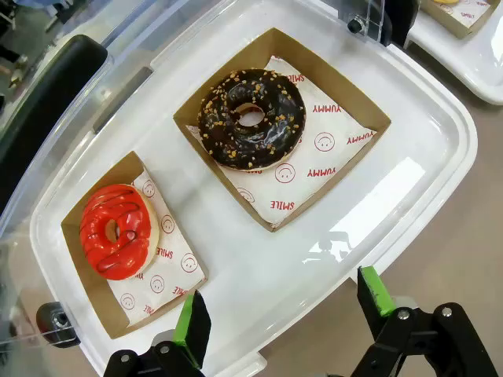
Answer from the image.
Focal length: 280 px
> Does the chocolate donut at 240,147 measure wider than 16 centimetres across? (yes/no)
no
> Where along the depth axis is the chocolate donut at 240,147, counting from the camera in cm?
~22.7 centimetres
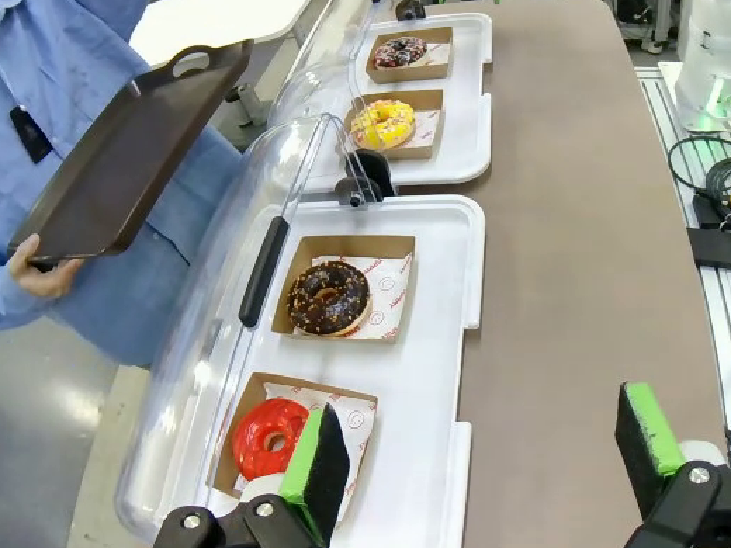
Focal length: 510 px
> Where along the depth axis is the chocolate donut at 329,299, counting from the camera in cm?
~54.1 centimetres
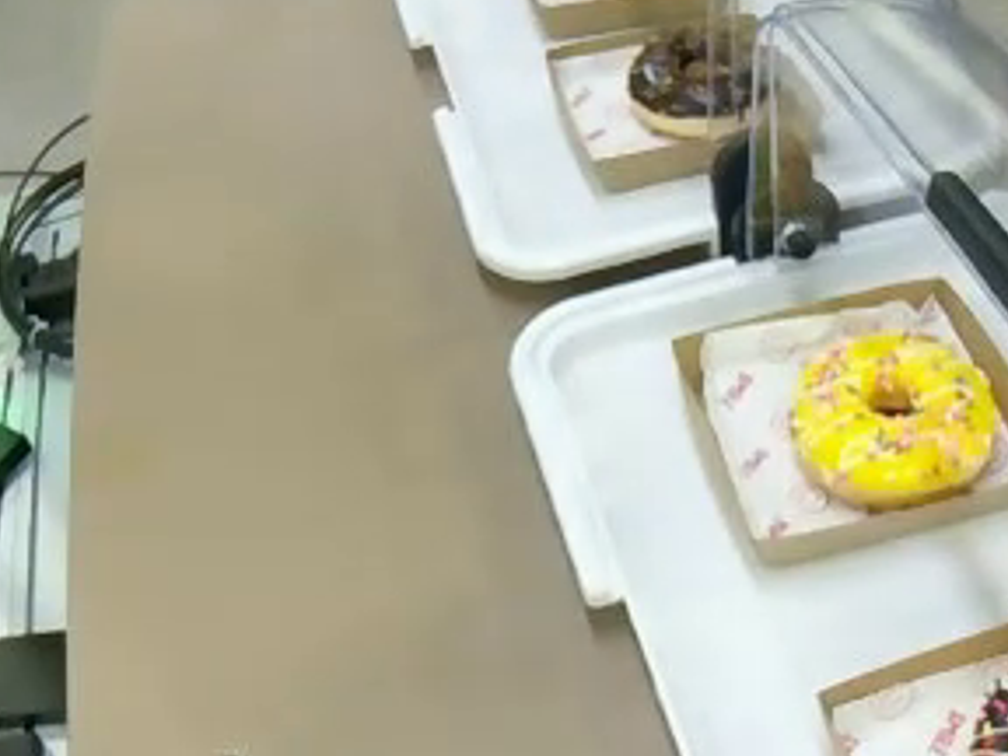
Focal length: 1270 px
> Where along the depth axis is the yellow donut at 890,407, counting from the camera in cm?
~57.5 centimetres
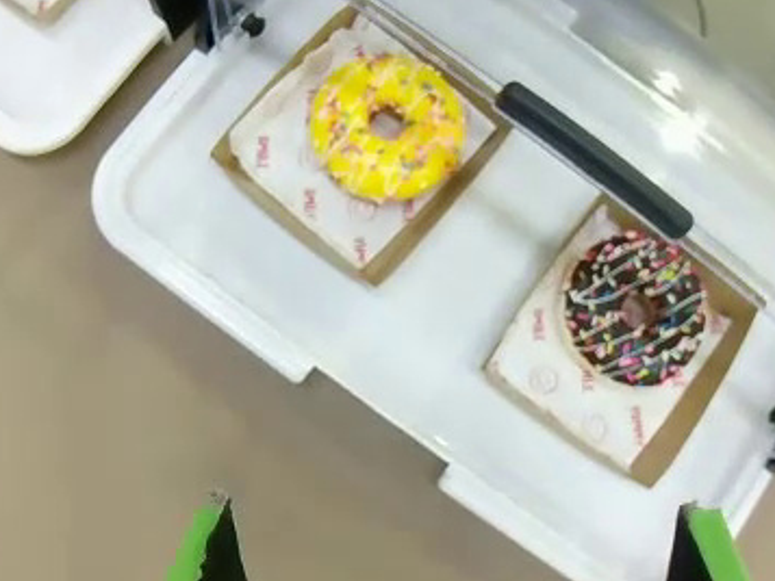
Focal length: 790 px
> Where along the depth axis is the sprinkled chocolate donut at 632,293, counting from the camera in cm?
~47.1 centimetres
